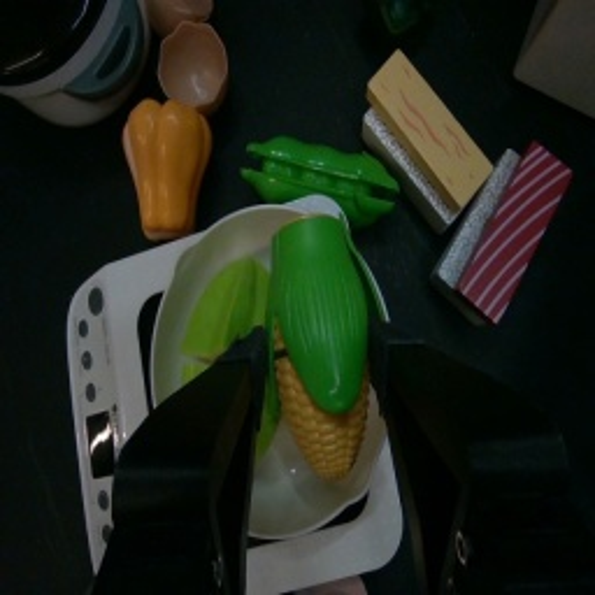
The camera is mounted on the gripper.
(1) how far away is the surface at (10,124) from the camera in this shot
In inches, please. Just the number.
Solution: 10.5
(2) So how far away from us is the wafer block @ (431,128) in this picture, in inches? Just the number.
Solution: 8.4
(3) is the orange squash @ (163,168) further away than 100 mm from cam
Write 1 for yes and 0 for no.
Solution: 1
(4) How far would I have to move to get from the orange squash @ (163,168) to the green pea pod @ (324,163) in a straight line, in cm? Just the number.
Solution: 9.8
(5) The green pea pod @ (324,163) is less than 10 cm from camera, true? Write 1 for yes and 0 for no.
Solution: 0
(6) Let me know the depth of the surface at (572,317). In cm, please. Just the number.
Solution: 22.5
